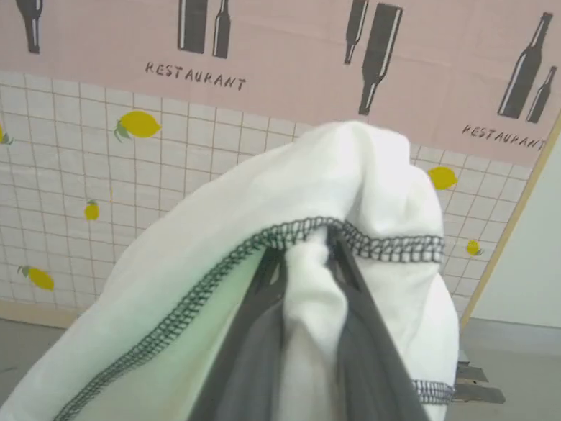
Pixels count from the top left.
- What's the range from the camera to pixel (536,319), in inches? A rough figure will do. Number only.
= 43
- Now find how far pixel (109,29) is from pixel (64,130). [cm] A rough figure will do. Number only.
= 21
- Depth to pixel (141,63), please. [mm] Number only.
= 629
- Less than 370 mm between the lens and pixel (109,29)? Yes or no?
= No
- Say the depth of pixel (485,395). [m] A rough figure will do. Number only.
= 0.91
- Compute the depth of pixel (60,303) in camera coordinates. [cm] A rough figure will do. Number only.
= 87
